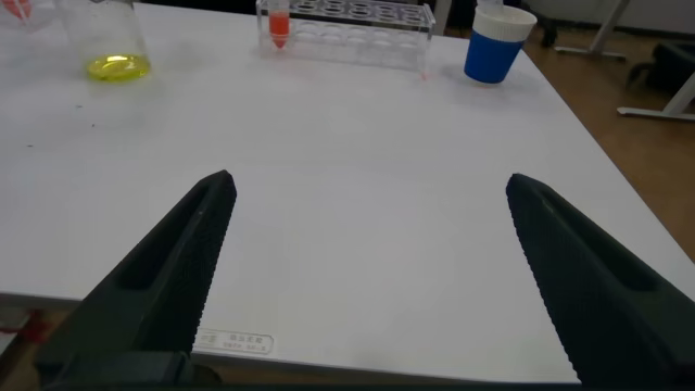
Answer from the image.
Tell which is farther away: point <114, 197> or point <643, 49>.

point <643, 49>

Tell which is farther away: point <472, 331> or point <343, 201>.

point <343, 201>

Tell which is farther away: point <405, 212> or point <500, 337>.

point <405, 212>

What's the 3D distance point <472, 331> to point <500, 337>, in centimeters? Just the number.

1.8

